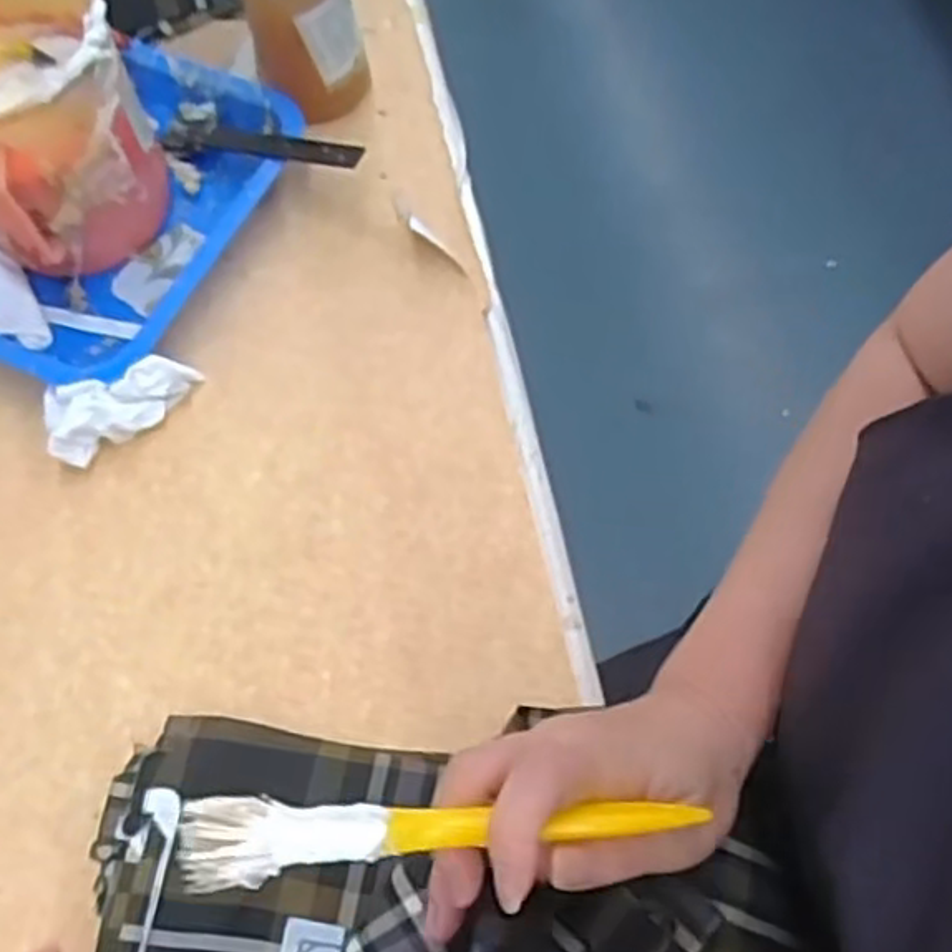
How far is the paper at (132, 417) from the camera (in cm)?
53.5
